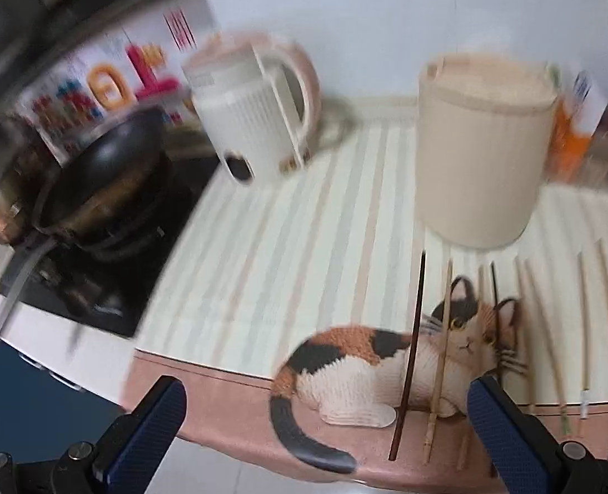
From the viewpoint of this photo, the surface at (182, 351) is 37.0 cm away.
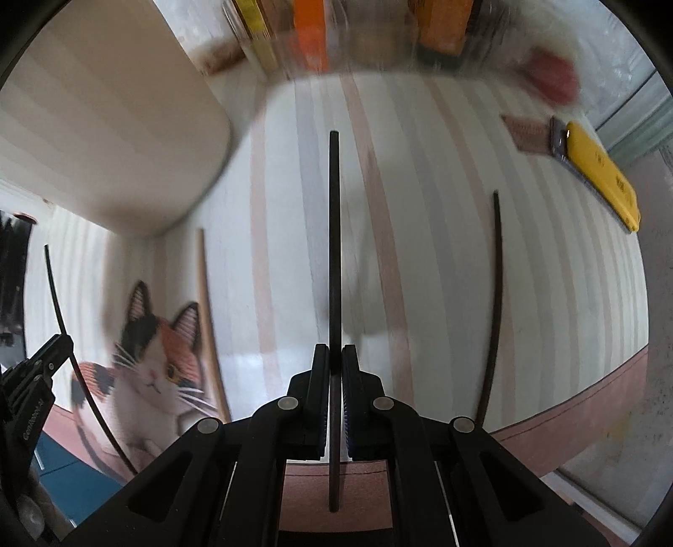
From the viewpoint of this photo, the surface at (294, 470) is 15.8 cm away.
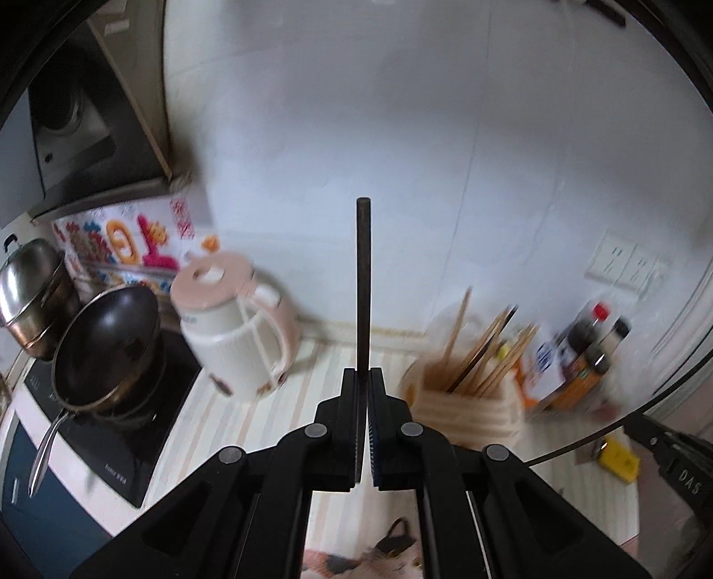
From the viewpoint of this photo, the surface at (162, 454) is 30.6 cm away.
